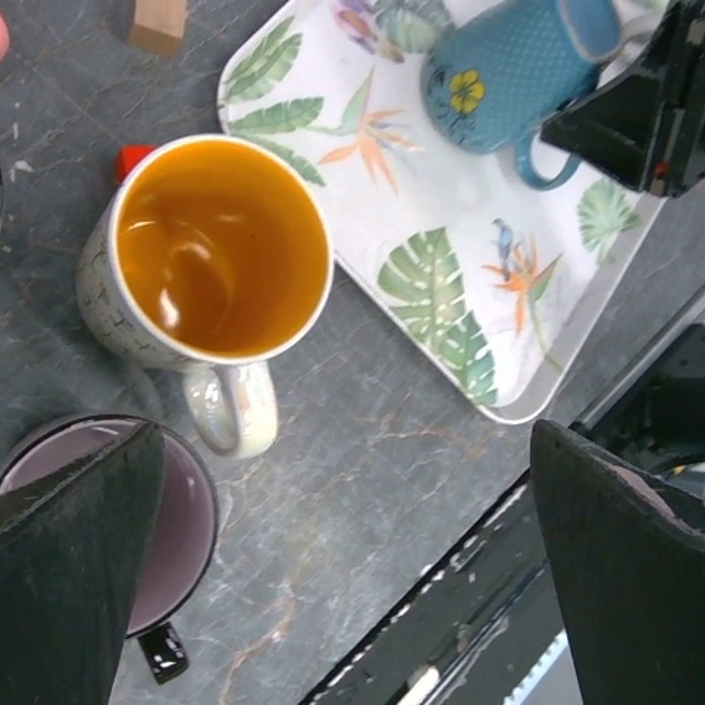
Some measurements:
**From the camera's view, if a tape measure were pulled out from the handle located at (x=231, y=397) to reach the gripper, which way would it extend, right or left?**
right

**Would at least one of these be false in the camera view: 'the blue mug is left of the gripper', 'the gripper is right of the blue mug'?**
yes

**To centre the handle, which direction would be productive to pan, right or left?**
left

**Which of the blue mug or the handle has the larger y coordinate if y increases upward in the image?**
the blue mug

**A hand reaching in from which edge of the photo is less likely to knock the blue mug, right or left?**
left

